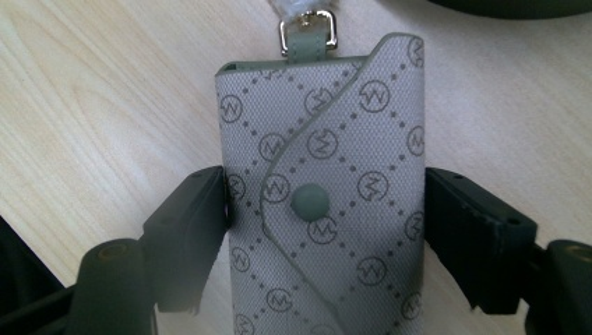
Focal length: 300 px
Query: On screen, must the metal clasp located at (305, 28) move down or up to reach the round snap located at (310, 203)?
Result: down
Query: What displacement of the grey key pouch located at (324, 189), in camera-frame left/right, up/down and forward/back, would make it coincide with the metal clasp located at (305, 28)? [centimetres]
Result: left: 0.5, up: 5.1, forward: 1.3
